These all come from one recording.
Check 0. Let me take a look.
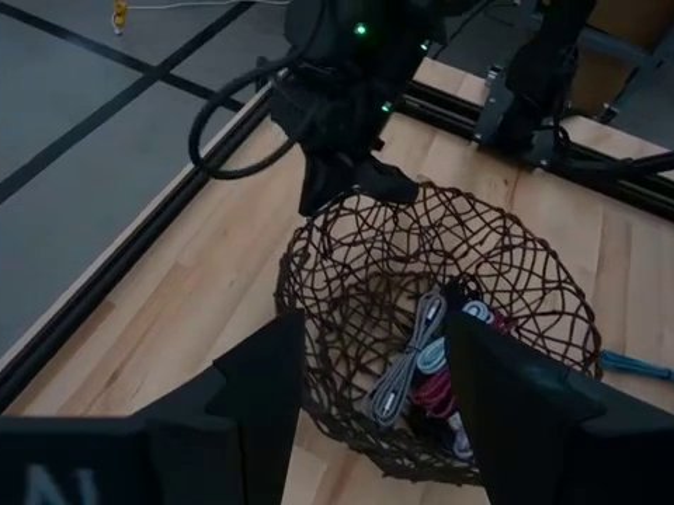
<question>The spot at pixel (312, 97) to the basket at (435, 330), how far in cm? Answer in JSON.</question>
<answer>{"value_cm": 27.6}</answer>
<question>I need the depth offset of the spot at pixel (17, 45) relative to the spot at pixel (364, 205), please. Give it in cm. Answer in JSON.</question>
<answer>{"value_cm": 143.7}</answer>
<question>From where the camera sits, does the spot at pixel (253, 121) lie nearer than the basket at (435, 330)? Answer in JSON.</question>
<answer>{"value": false}</answer>
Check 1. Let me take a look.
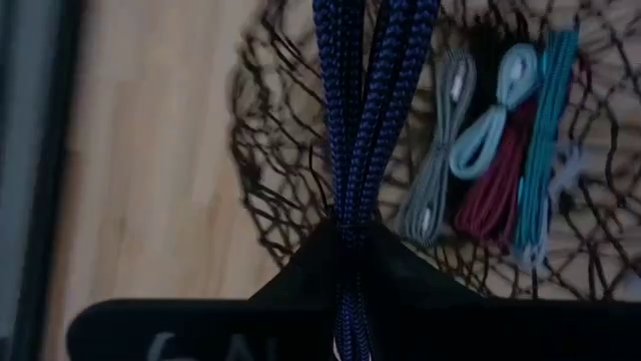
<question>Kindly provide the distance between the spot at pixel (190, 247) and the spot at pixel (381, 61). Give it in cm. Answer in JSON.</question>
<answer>{"value_cm": 29.7}</answer>
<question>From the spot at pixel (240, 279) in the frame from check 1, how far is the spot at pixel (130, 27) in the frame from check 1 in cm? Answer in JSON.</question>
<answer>{"value_cm": 26.9}</answer>
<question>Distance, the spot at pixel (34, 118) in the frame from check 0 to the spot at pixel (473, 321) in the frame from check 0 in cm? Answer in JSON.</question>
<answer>{"value_cm": 219.7}</answer>
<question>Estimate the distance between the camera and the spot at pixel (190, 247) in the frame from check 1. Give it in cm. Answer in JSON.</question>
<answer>{"value_cm": 32.4}</answer>
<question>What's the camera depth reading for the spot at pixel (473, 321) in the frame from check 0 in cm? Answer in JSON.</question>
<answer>{"value_cm": 9.6}</answer>
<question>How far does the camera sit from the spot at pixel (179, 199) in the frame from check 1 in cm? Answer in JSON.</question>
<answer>{"value_cm": 32.2}</answer>
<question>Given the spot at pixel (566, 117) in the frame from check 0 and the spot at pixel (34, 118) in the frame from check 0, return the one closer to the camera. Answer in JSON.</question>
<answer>{"value": "spot at pixel (566, 117) in the frame from check 0"}</answer>
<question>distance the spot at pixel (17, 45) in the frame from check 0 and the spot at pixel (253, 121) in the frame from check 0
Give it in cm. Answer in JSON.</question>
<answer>{"value_cm": 203.7}</answer>
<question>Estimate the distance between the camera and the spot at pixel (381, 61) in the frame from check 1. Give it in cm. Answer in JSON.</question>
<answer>{"value_cm": 8.5}</answer>
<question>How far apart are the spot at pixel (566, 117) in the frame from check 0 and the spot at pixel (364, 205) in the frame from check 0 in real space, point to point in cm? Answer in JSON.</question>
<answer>{"value_cm": 45.0}</answer>
